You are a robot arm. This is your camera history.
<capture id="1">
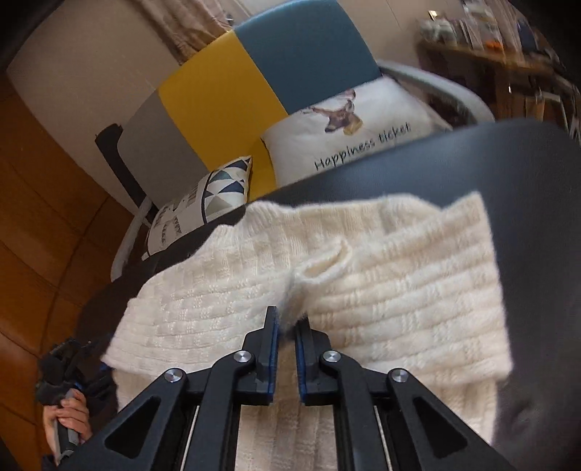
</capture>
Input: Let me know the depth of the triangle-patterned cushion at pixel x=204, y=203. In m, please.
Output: 0.65 m
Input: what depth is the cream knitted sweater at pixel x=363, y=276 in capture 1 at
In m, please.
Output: 0.16 m
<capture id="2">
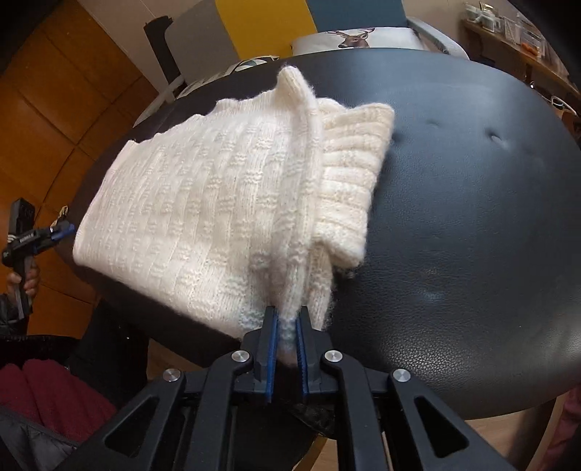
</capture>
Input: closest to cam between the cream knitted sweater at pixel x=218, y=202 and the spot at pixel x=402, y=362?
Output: The spot at pixel x=402, y=362
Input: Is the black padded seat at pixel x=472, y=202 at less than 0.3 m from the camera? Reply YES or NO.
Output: YES
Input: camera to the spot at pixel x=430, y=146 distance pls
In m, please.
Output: 0.15 m
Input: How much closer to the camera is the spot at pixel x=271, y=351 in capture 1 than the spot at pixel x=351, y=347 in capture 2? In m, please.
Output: 0.03 m
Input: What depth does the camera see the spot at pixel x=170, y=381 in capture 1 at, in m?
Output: 0.06 m
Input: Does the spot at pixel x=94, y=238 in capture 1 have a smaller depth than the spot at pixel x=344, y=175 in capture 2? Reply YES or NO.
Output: NO
